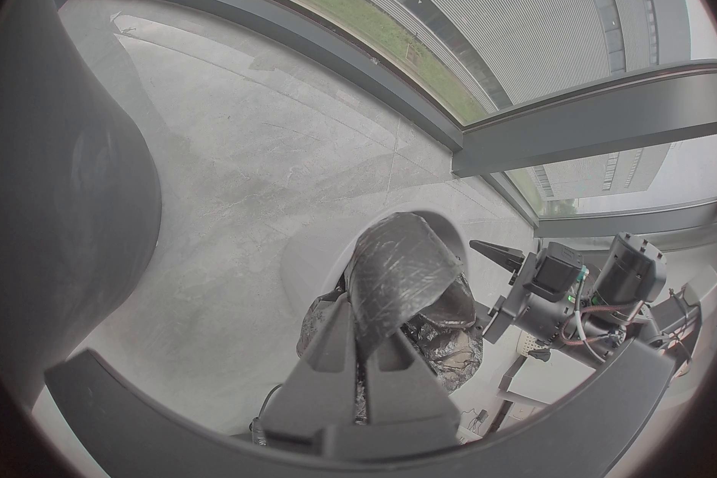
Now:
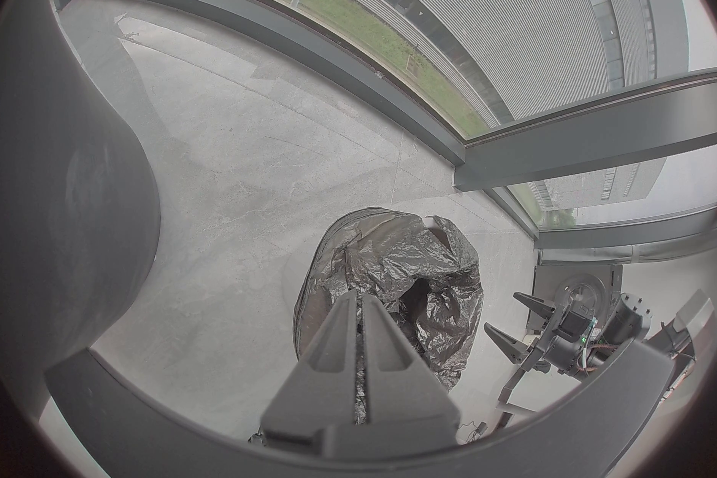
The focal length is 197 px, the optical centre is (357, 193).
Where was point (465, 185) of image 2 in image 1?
[463, 170]
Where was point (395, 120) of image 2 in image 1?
[391, 106]
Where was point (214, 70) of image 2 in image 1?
[211, 61]
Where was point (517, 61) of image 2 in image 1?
[512, 46]
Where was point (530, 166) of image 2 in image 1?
[527, 151]
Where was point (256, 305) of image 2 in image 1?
[256, 288]
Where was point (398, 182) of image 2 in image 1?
[395, 167]
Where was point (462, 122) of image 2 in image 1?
[461, 109]
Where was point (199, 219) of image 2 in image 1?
[199, 204]
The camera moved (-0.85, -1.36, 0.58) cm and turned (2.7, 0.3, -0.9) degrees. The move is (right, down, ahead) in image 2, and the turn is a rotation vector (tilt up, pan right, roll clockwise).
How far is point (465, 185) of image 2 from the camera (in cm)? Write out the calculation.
Match in image 1: (463, 170)
Lens distortion: too large to triangulate
Depth by eye: about 57.9 cm
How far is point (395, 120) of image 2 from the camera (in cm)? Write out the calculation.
Match in image 1: (391, 106)
Lens distortion: small
Without the rotation = (391, 106) rotated by (-2.7, -0.3, 0.9) degrees = (391, 117)
Shift in x = 391 - 395 = -4 px, too small to triangulate
Depth by eye: about 49.1 cm
